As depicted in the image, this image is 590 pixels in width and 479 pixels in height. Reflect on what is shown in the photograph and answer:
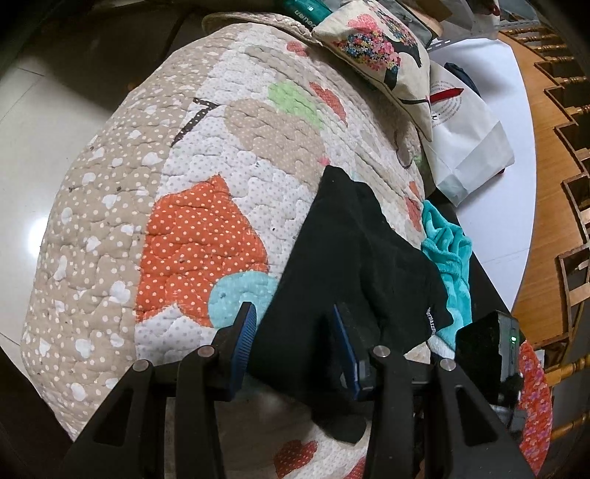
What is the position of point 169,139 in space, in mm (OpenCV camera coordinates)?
(-93, -81, 137)

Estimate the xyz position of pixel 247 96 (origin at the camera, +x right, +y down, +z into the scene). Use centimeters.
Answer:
(-4.8, -15.4, 19.0)

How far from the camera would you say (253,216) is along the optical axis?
0.528 ft

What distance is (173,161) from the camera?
13.4 centimetres

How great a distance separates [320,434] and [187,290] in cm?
16.2

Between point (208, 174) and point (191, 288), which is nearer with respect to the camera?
point (191, 288)

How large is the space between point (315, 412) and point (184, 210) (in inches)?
7.07

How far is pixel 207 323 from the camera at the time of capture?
0.120 meters

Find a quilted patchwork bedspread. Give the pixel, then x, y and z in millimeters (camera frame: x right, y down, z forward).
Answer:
(192, 206), at (-66, -27, 135)

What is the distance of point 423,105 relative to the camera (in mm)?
379

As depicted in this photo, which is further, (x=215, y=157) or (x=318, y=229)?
(x=318, y=229)

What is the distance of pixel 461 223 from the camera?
67.2 centimetres

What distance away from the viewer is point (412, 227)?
457mm

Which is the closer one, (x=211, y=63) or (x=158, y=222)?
(x=158, y=222)

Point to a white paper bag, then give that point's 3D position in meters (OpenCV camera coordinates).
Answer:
(468,133), at (0.530, -0.348, 0.466)

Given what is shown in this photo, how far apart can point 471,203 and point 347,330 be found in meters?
0.886

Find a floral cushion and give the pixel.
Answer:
(380, 48)

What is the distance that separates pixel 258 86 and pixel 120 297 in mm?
242

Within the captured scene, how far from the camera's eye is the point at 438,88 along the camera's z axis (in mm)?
470

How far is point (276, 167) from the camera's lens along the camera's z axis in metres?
0.189

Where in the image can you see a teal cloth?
[450,251]
